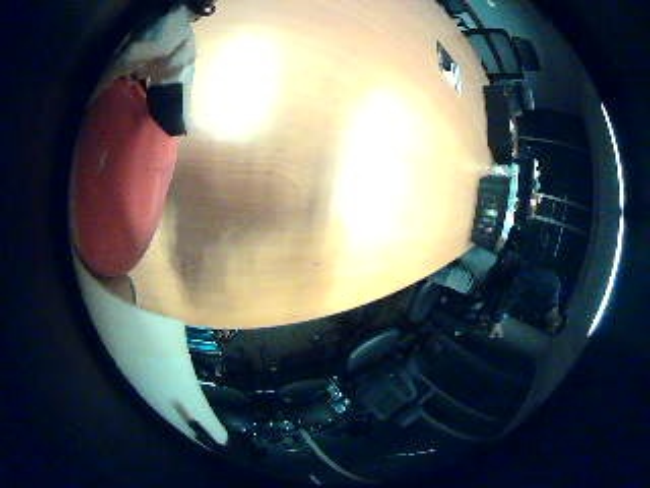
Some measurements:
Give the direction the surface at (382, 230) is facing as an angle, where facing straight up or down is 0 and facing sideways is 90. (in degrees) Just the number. 0
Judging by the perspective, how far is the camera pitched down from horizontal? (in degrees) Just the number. 56
